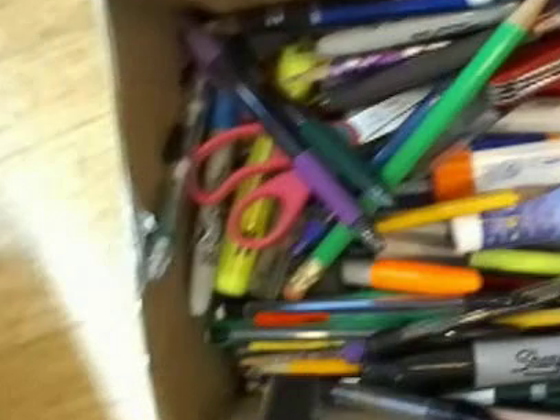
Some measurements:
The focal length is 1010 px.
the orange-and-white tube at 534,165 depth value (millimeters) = 420
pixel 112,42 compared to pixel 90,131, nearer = pixel 112,42
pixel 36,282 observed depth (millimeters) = 1619
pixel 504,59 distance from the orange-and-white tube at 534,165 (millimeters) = 51
